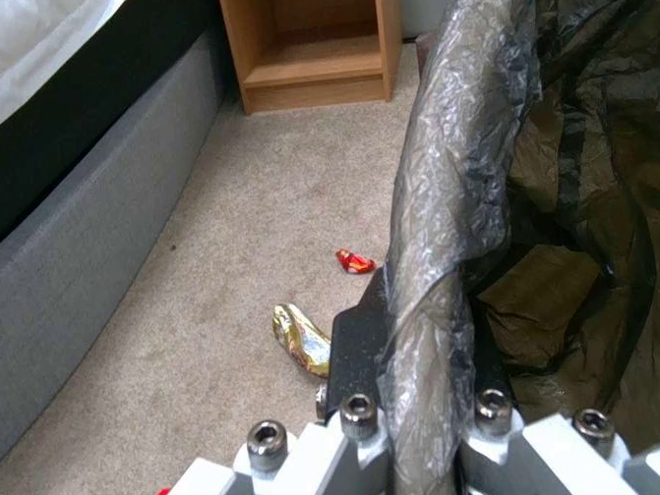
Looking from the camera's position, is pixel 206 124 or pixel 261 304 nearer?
pixel 261 304

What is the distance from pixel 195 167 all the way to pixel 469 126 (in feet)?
3.013

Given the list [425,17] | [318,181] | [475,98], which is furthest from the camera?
[425,17]

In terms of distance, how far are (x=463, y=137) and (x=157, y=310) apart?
2.206ft

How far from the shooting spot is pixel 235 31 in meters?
1.081

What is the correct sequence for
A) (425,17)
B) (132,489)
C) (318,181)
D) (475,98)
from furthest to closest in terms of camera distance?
(425,17) > (318,181) > (132,489) > (475,98)

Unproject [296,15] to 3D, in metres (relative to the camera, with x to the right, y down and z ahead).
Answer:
(-0.084, -0.452, 1.259)

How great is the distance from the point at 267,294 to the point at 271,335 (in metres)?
0.064

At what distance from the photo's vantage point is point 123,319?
720 mm

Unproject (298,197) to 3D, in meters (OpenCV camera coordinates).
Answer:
(-0.054, -0.065, 0.853)

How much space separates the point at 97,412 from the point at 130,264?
19.9 centimetres

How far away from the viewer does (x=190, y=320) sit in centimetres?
69.1

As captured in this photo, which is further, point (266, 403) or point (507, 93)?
point (266, 403)

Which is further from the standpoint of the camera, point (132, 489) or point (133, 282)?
point (133, 282)

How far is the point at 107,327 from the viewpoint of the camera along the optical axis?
71.3cm

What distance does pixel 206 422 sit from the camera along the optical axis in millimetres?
576

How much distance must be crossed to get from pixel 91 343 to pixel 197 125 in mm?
402

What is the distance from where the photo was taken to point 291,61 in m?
1.158

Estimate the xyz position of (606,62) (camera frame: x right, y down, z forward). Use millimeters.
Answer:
(90, -45, 150)

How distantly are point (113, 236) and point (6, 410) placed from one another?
21.4cm

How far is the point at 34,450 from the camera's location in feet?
1.961

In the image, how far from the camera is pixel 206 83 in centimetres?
100.2

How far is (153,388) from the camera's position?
0.623 m
